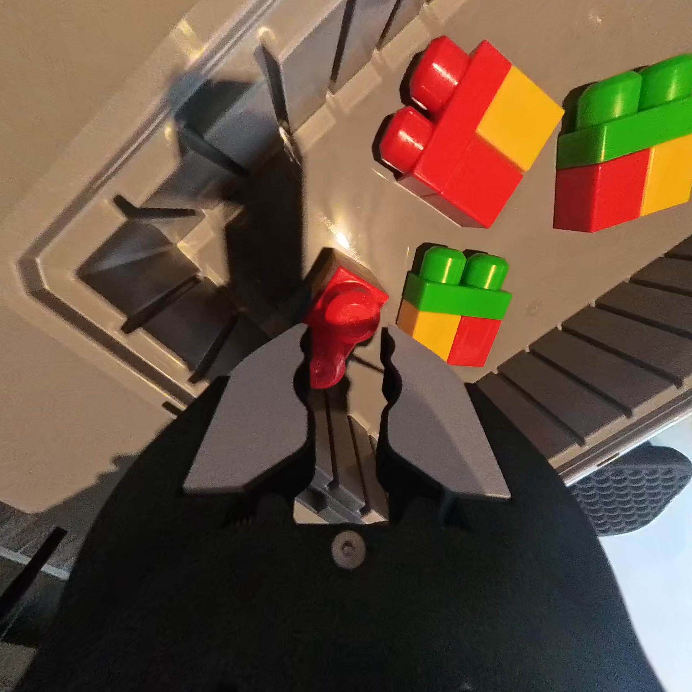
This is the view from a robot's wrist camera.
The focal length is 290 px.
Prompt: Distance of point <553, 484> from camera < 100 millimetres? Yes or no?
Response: Yes

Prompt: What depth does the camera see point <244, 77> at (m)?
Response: About 0.09 metres

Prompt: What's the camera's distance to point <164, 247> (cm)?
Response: About 17 centimetres

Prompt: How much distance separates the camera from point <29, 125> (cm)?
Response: About 15 centimetres

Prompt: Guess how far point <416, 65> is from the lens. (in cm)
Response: About 16 centimetres

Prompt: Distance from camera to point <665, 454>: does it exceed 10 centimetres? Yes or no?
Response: Yes

